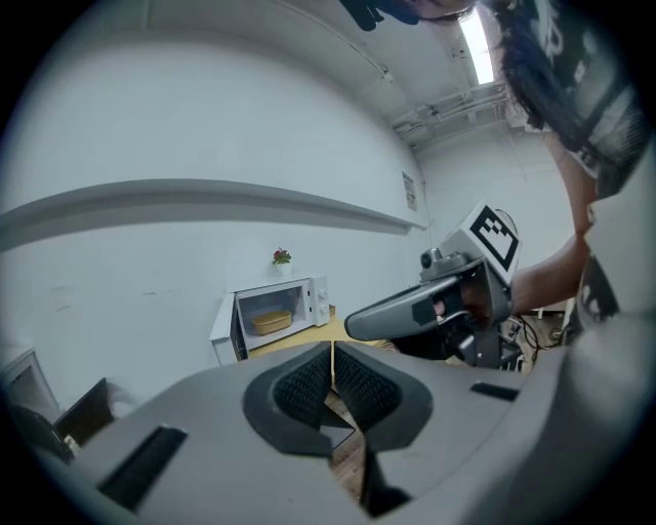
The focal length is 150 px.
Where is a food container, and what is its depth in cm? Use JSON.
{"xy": [271, 322], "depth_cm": 59.2}
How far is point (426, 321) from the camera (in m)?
0.11
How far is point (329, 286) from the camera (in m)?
1.19
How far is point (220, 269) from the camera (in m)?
0.72
